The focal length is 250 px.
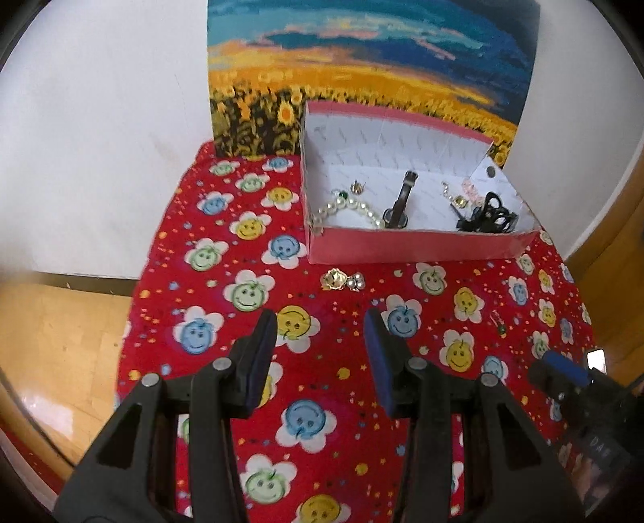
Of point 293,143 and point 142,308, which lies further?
point 293,143

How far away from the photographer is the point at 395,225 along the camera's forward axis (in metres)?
0.23

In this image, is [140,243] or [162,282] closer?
[162,282]

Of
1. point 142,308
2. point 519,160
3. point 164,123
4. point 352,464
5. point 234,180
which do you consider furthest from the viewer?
point 519,160

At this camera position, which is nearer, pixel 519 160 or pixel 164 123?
pixel 164 123

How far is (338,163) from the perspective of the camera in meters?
0.31

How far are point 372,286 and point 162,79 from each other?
41.4cm

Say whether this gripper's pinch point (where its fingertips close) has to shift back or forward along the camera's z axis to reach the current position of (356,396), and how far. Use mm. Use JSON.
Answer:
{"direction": "forward", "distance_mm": 20}

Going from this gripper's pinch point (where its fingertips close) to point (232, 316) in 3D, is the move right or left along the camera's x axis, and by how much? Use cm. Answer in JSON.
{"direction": "left", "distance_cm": 6.6}

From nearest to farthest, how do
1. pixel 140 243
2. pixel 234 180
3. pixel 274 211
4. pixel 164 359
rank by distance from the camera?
1. pixel 164 359
2. pixel 274 211
3. pixel 234 180
4. pixel 140 243

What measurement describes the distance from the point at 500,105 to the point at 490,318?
1.105 ft

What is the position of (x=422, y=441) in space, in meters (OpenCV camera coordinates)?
(0.026, 0.046, 0.044)

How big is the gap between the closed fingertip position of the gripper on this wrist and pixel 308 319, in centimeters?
5.6

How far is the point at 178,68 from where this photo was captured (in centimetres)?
24.1

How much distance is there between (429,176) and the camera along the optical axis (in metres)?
0.32

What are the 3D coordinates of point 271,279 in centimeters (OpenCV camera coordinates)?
(-3.9, 1.8, 20.2)

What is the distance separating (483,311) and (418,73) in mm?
302

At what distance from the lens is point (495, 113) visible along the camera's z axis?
0.27 meters

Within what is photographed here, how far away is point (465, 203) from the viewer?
28.0 cm

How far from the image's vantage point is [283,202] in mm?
261

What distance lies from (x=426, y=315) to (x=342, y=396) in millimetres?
97

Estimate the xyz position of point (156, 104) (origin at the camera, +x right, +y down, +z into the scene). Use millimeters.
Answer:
(-260, -245, 278)

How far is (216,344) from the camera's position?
6.45 inches

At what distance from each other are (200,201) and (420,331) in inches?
10.25

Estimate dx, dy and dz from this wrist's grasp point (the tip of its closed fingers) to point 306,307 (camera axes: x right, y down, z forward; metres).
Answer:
(-0.009, 0.005, 0.060)

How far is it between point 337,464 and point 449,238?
0.20 metres

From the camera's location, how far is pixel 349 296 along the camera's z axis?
0.652 ft
